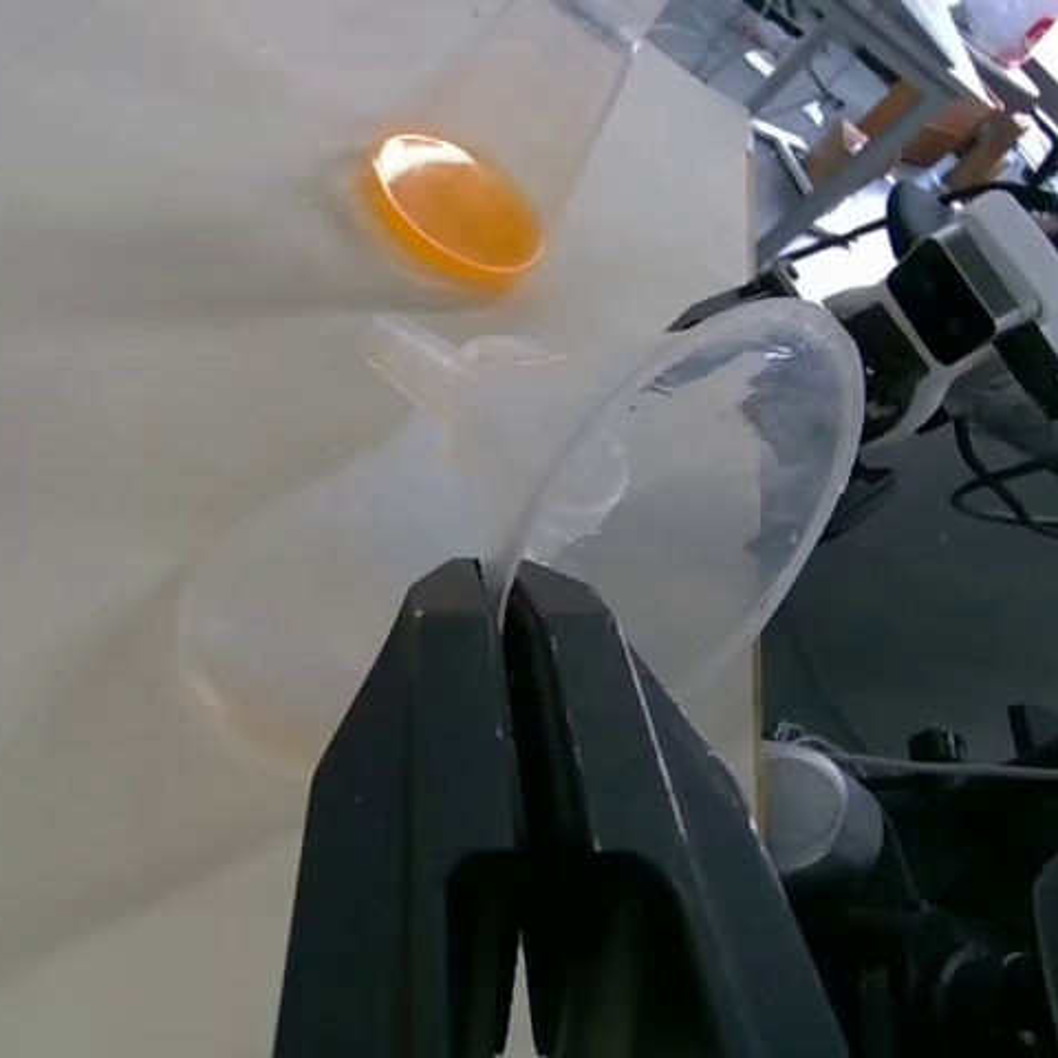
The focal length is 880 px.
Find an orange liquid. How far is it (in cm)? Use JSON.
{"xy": [457, 214], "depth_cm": 40.7}
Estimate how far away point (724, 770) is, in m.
0.07
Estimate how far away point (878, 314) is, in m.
0.34
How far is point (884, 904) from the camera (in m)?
0.44
